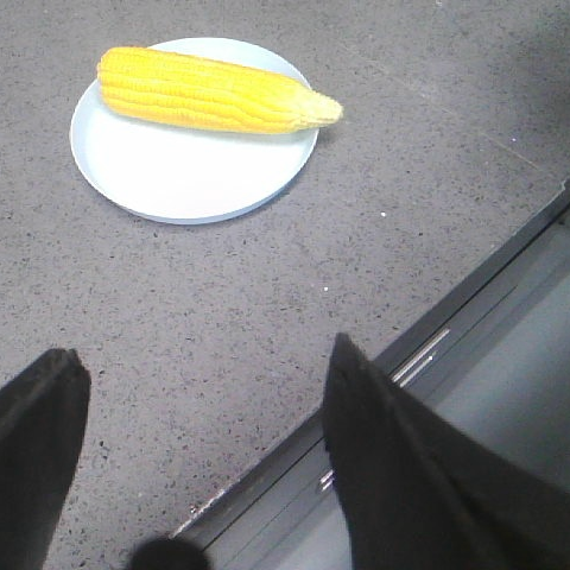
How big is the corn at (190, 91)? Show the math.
Real size ≈ 17.7 cm
Opposite edges: (97, 76), (341, 116)
Size in pixels = √((341 − 97)² + (116 − 76)²) = 247 px
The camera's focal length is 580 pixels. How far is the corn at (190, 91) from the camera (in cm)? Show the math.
Distance from the camera = focal length × real size ÷ size in pixels = 580 × 17.7 ÷ 247 = 41.6 cm
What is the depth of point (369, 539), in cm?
9.5
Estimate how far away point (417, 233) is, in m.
0.382
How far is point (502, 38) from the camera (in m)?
0.477
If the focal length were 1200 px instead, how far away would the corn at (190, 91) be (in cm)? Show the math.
Distance from the camera = focal length × real size ÷ size in pixels = 1200 × 17.7 ÷ 247 = 86.0 cm
